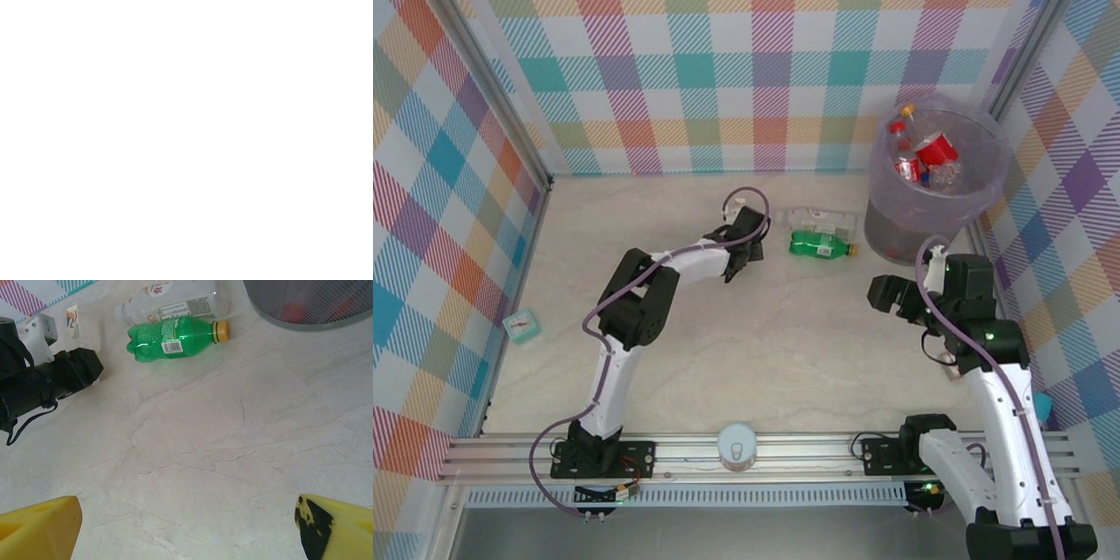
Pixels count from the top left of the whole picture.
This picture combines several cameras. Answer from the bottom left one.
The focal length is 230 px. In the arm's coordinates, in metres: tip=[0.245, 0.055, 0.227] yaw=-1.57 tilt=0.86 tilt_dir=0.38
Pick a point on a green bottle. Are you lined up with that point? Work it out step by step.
Green bottle: at (174, 337)
Going straight down, the gripper lands at: (255, 500)
Error right in the picture ≈ -0.082 m
Error up in the picture ≈ 0.222 m
Picture right, in the arm's axes = (cos(yaw), sin(yaw)) = (cos(-1.57), sin(-1.57)) = (0.001, -1.000)
Picture up, in the arm's axes = (-sin(yaw), cos(yaw)) = (1.000, 0.001)
Move = error right · picture right + error up · picture up = -0.082 · (0.001, -1.000) + 0.222 · (1.000, 0.001) = (0.222, 0.082) m
Target = tip + move = (0.245, 0.055) + (0.222, 0.082) = (0.467, 0.137) m
Length of the move = √(0.222² + 0.082²) = 0.237 m
Lined up (within 0.02 m)? 0.237 ≥ 0.02, so no
